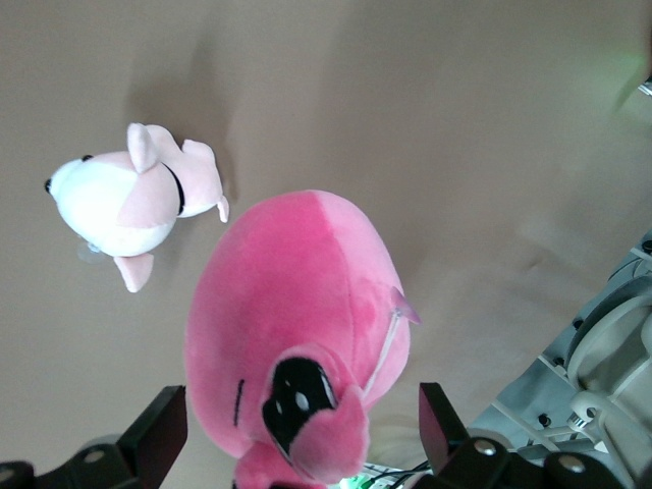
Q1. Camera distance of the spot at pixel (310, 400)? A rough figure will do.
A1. 0.16 meters

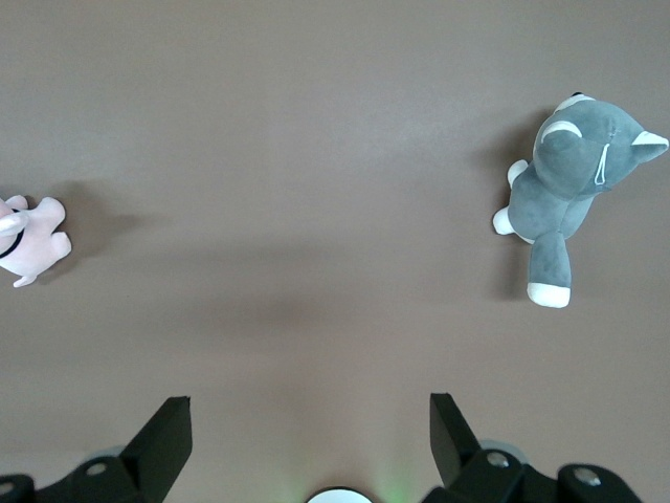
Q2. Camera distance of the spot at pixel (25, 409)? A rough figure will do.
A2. 0.70 meters

